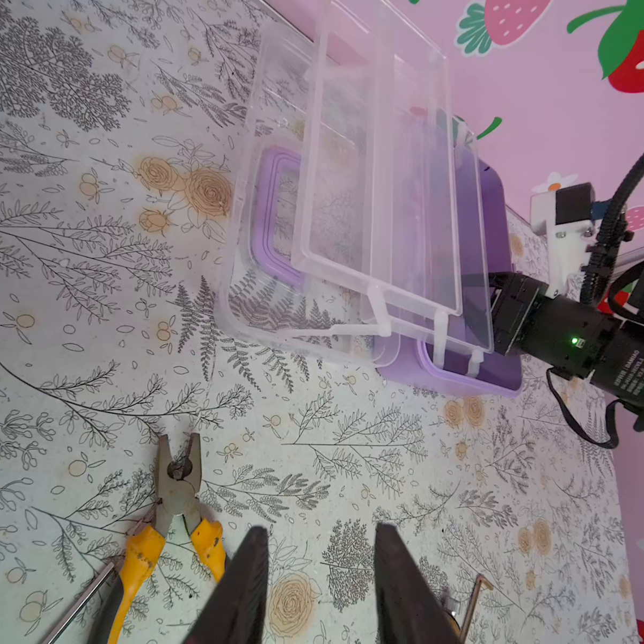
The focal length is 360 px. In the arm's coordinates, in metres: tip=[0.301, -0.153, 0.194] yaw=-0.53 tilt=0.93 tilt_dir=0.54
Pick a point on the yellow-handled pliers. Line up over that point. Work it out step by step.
Yellow-handled pliers: pixel (178, 490)
Where the gripper would land: (173, 499)
Error right in the picture ~ 0.001 m
Error up in the picture ~ 0.005 m
Picture right, in the arm's axes = (cos(yaw), sin(yaw)) = (cos(-0.53), sin(-0.53)) = (0.863, -0.506)
Picture up, in the arm's axes = (-sin(yaw), cos(yaw)) = (0.506, 0.863)
Move = error right * picture right + error up * picture up = 0.001 * (0.863, -0.506) + 0.005 * (0.506, 0.863) = (0.003, 0.004) m
New position = tip + move = (0.301, -0.153) + (0.003, 0.004) = (0.304, -0.149) m
Distance to move = sqrt(0.003**2 + 0.004**2) = 0.005 m
Lined up before moving (within 0.02 m)? 0.005 < 0.02, so yes
